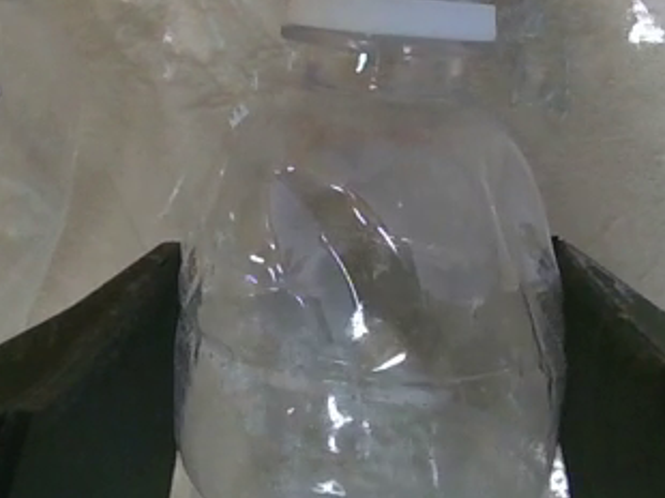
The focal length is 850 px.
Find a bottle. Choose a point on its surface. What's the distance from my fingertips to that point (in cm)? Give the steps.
Where the fingertips would meet: at (369, 260), depth ≈ 14.9 cm
Bottle: at (367, 408), depth ≈ 11.1 cm
Forward = object depth − fingertip depth = 11.1 − 14.9 = -3.8 cm
Right of the fingertips ≈ 0.0 cm
Down from the fingertips ≈ 1.5 cm
Distance = √(forward² + right² + down²) = √((-3.8)² + 0.0² + 1.5²) = 4.1 cm
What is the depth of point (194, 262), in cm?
12.3
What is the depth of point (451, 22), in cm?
12.1
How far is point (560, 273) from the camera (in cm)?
12.6
